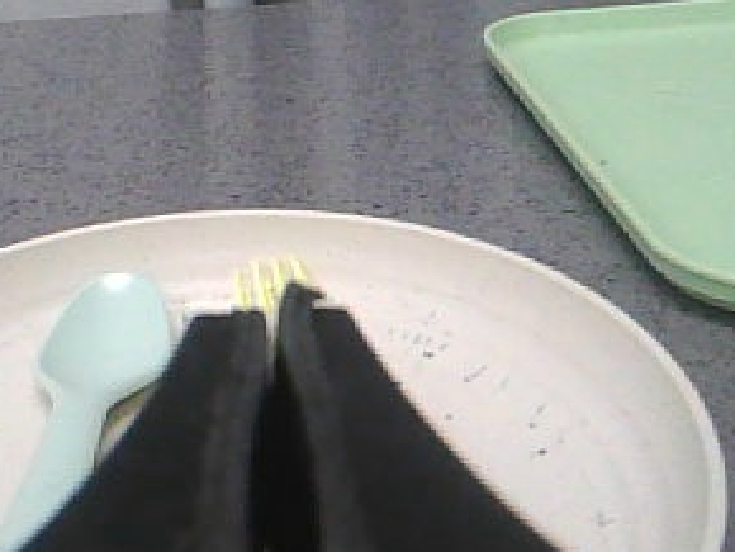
Can you estimate how far the cream speckled plate at [568, 411] is from the spot at [54, 287]? It may not be in the frame, in which case answer 'None'. -> ~13.6cm
what is distance between the spot at [282, 492] and the spot at [252, 497] -> About 1.4cm apart.
